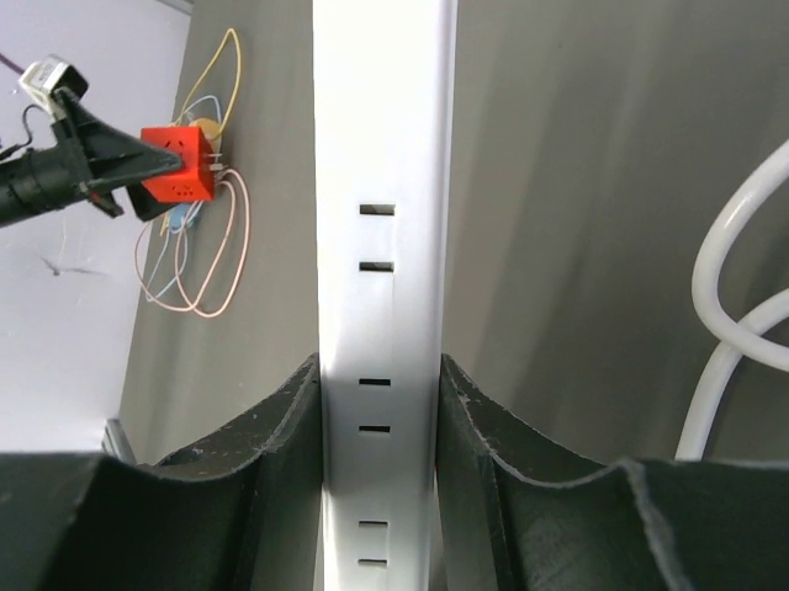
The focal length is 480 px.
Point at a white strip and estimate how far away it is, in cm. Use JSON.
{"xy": [385, 54], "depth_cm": 9.4}
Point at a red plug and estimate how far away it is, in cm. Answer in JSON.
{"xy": [190, 184], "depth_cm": 50.6}
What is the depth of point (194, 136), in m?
0.496
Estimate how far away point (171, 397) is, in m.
0.589
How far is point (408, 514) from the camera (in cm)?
12.3
